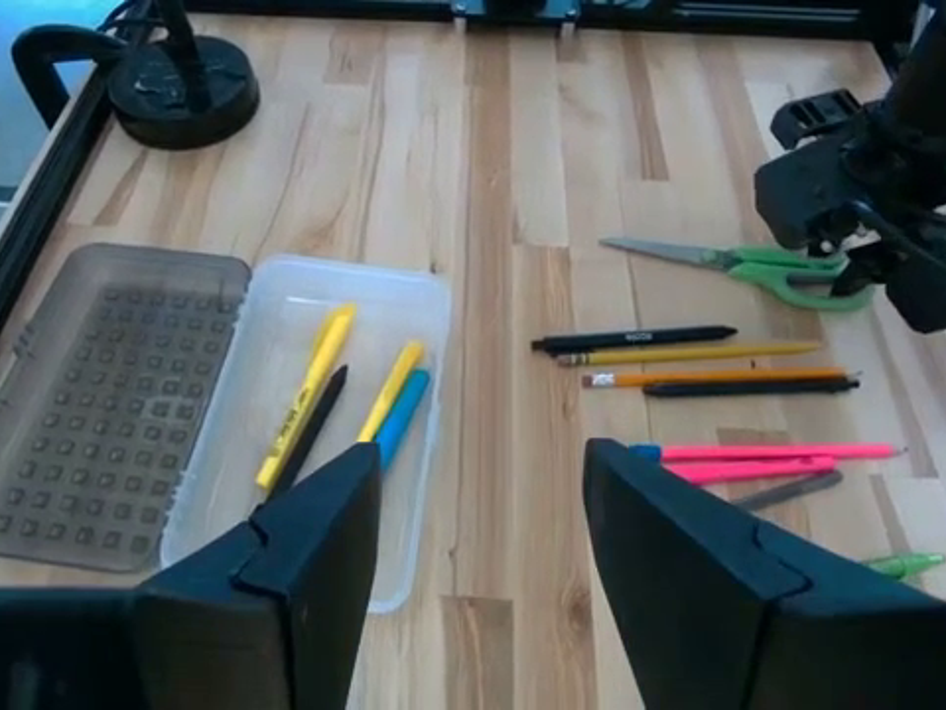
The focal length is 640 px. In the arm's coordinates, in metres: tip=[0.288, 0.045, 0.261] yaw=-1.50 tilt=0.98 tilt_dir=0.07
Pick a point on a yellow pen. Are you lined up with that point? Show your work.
Yellow pen: pixel (330, 342)
Going straight down, the gripper lands at: (447, 703)
Offset right in the image ≈ -0.077 m
Offset up in the image ≈ 0.213 m
Image right, in the arm's axes = (cos(yaw), sin(yaw)) = (cos(-1.50), sin(-1.50)) = (0.071, -0.997)
Image up, in the arm's axes = (-sin(yaw), cos(yaw)) = (0.997, 0.071)
Move = offset right × image right + offset up × image up = -0.077 × (0.071, -0.997) + 0.213 × (0.997, 0.071) = (0.207, 0.092) m
Goal = tip + move = (0.288, 0.045) + (0.207, 0.092) = (0.495, 0.137) m
Distance to move = √(0.207² + 0.092²) = 0.227 m
Lined up (within 0.02 m)? 0.227 ≥ 0.02, so no
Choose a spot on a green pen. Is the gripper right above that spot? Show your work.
Green pen: pixel (903, 563)
Going straight down, the gripper lands at: (447, 703)
Offset right in the image ≈ 0.263 m
Offset up in the image ≈ 0.071 m
Image right, in the arm's axes = (cos(yaw), sin(yaw)) = (cos(-1.50), sin(-1.50)) = (0.071, -0.997)
Image up, in the arm's axes = (-sin(yaw), cos(yaw)) = (0.997, 0.071)
Move = offset right × image right + offset up × image up = 0.263 × (0.071, -0.997) + 0.071 × (0.997, 0.071) = (0.089, -0.257) m
Goal = tip + move = (0.288, 0.045) + (0.089, -0.257) = (0.377, -0.212) m
Distance to move = √(0.089² + (-0.257)²) = 0.272 m
Lined up (within 0.02 m)? 0.272 ≥ 0.02, so no
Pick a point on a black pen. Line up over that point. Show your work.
Black pen: pixel (667, 336)
Going straight down, the gripper lands at: (447, 703)
Offset right in the image ≈ 0.154 m
Offset up in the image ≈ 0.225 m
Image right, in the arm's axes = (cos(yaw), sin(yaw)) = (cos(-1.50), sin(-1.50)) = (0.071, -0.997)
Image up, in the arm's axes = (-sin(yaw), cos(yaw)) = (0.997, 0.071)
Move = offset right × image right + offset up × image up = 0.154 × (0.071, -0.997) + 0.225 × (0.997, 0.071) = (0.235, -0.138) m
Goal = tip + move = (0.288, 0.045) + (0.235, -0.138) = (0.523, -0.093) m
Distance to move = √(0.235² + (-0.138)²) = 0.273 m
Already lined up (within 0.02 m)? 0.273 ≥ 0.02, so no
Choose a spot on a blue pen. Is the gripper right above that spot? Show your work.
Blue pen: pixel (416, 375)
Going straight down, the gripper lands at: (447, 703)
Offset right in the image ≈ -0.018 m
Offset up in the image ≈ 0.188 m
Image right, in the arm's axes = (cos(yaw), sin(yaw)) = (cos(-1.50), sin(-1.50)) = (0.071, -0.997)
Image up, in the arm's axes = (-sin(yaw), cos(yaw)) = (0.997, 0.071)
Move = offset right × image right + offset up × image up = -0.018 × (0.071, -0.997) + 0.188 × (0.997, 0.071) = (0.186, 0.031) m
Goal = tip + move = (0.288, 0.045) + (0.186, 0.031) = (0.474, 0.076) m
Distance to move = √(0.186² + 0.031²) = 0.189 m
Lined up (within 0.02 m)? 0.189 ≥ 0.02, so no
